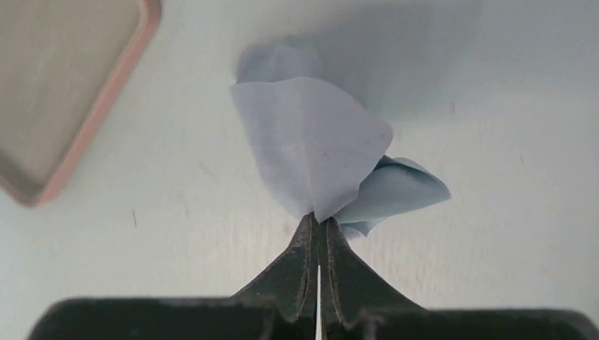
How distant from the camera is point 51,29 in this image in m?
0.24

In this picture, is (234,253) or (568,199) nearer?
(568,199)

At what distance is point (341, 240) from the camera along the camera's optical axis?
0.377ft

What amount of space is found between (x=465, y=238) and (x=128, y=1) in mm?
223

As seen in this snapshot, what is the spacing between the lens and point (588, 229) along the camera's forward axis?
0.19 metres

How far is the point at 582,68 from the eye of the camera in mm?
170

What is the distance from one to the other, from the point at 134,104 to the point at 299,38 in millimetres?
108

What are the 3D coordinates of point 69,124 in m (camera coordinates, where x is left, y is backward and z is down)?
(0.144, -0.256, -0.028)

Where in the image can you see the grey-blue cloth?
[316, 141]

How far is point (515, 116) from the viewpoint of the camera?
0.602 feet

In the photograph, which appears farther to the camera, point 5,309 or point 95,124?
point 5,309

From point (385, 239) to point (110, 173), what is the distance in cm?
17.7

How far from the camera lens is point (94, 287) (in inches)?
11.54

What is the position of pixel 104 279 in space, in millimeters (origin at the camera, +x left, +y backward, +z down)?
(139, -289, 79)

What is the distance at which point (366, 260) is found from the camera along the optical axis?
227 mm

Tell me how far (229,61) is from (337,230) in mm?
128

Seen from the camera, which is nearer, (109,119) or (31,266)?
(109,119)

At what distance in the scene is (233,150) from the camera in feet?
0.75
